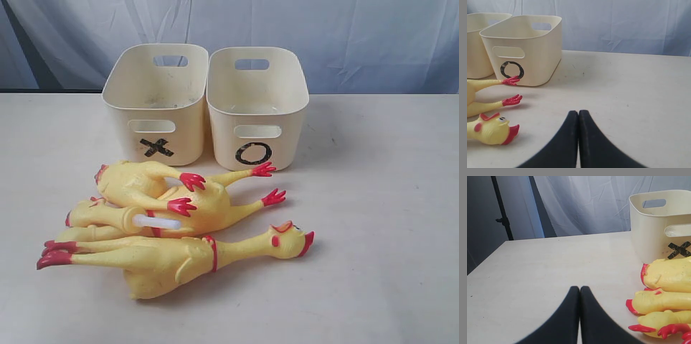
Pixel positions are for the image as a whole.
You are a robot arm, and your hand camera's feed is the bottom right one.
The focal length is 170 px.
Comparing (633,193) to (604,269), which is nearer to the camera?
(604,269)

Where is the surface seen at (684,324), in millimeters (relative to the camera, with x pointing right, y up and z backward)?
(156, -107, -256)

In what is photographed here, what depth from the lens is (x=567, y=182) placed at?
79.8 cm

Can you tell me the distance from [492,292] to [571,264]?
221 mm

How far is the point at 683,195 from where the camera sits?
53.2 cm

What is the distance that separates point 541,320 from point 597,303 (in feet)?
0.952

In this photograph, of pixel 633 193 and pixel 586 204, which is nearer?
pixel 633 193

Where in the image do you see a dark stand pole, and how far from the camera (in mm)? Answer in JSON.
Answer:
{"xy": [502, 207], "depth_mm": 788}

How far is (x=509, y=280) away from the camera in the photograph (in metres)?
0.484

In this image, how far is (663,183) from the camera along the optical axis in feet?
2.314

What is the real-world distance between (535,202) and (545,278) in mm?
612

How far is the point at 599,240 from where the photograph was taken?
0.634m

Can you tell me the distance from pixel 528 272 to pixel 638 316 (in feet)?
1.061

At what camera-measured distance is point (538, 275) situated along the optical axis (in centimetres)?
49.0

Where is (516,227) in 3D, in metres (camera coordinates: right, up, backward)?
(-0.386, 0.156, -1.084)

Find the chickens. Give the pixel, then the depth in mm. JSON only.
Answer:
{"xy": [670, 275], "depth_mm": 329}

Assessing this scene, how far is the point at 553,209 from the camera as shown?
94.3 cm

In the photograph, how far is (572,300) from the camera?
0.309ft
